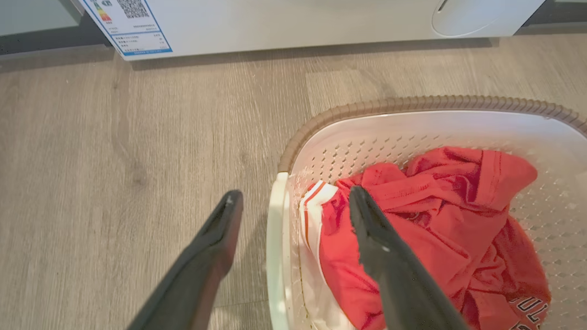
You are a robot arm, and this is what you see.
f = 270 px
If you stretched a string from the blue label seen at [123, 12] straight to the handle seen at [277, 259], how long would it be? 32.8 cm.
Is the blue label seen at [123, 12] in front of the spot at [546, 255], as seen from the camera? No.
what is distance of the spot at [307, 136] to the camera 21.4 cm.
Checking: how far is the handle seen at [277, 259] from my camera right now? 16.9 cm.
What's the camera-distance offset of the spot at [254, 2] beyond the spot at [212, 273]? 24.0 cm.
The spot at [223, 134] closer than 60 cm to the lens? Yes.
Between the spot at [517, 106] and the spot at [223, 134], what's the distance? 32.6 cm.
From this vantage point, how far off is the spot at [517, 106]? 21.3 cm.
